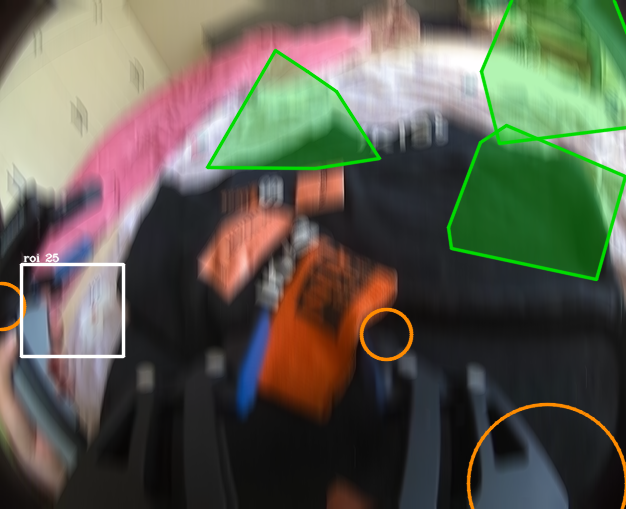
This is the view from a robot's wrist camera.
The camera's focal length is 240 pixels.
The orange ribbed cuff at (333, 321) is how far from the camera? 11.0 cm
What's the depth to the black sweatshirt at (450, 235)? 13.0 cm
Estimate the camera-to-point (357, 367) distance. 10.8 cm
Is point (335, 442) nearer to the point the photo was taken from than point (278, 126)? yep
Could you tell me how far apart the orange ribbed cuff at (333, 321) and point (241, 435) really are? 8.6 cm
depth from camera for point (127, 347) 15.0 cm
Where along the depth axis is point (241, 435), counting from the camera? 10.4 cm
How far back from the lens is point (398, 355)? 8.2 cm
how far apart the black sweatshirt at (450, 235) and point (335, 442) 13.3 cm
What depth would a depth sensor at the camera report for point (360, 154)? 20.4 cm
